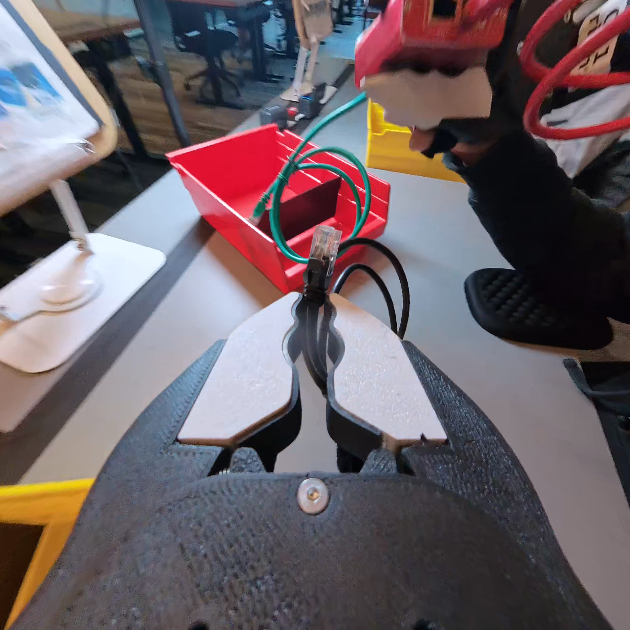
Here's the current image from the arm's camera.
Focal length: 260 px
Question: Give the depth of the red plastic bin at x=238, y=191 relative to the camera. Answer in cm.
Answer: Roughly 52.8 centimeters.

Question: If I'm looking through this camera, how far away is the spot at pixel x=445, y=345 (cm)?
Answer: Somewhere near 34.9 centimeters.

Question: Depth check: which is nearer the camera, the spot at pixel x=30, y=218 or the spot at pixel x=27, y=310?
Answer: Should be the spot at pixel x=27, y=310.

